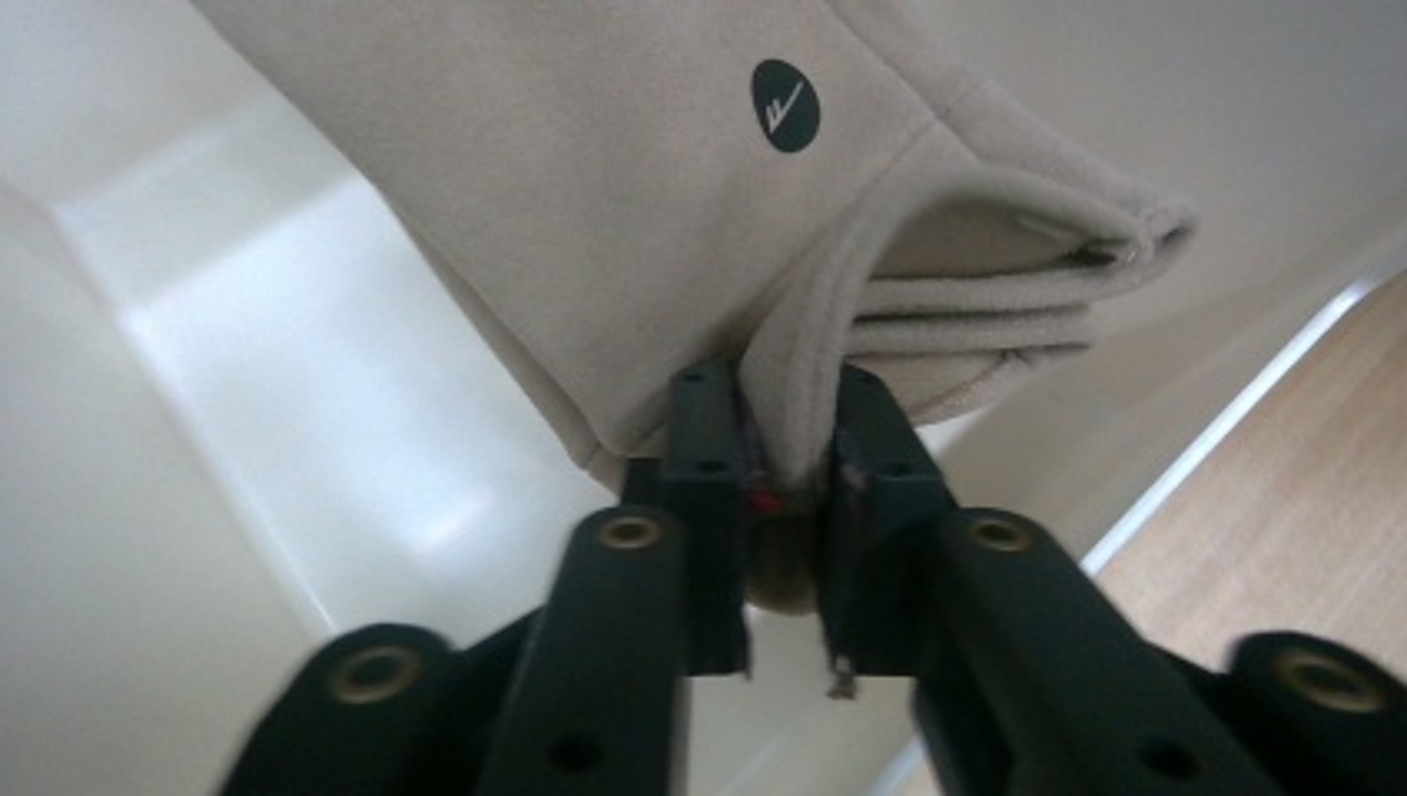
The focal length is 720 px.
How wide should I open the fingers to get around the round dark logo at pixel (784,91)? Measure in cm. About 1.1cm across.
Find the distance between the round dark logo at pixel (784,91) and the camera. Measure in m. Approximately 0.130m.
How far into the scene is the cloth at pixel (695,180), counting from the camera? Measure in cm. Its depth is about 12.8cm.
